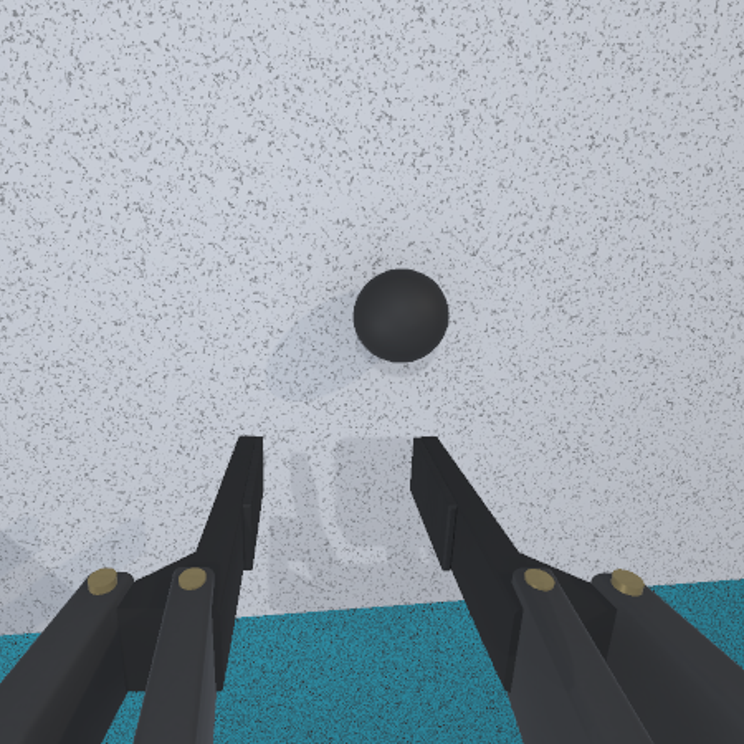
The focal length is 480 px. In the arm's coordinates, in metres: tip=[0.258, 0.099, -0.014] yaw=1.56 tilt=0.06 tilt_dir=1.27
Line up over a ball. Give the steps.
Ball: pixel (400, 316)
Going straight down, the gripper lands at: (313, 371)
Gap right in the image ~ 0.029 m
Gap up in the image ~ 0.034 m
Image right, in the arm's axes = (cos(yaw), sin(yaw)) = (cos(1.56), sin(1.56)) = (0.011, 1.000)
Image up, in the arm's axes = (-sin(yaw), cos(yaw)) = (-1.000, 0.011)
Move = gap right * image right + gap up * image up = 0.029 * (0.011, 1.000) + 0.034 * (-1.000, 0.011) = (-0.034, 0.029) m
Goal = tip + move = (0.258, 0.099) + (-0.034, 0.029) = (0.224, 0.128) m
Length of the move = sqrt((-0.034)**2 + 0.029**2) = 0.045 m
Lined up already (within 0.02 m)? 0.045 >= 0.02, so no
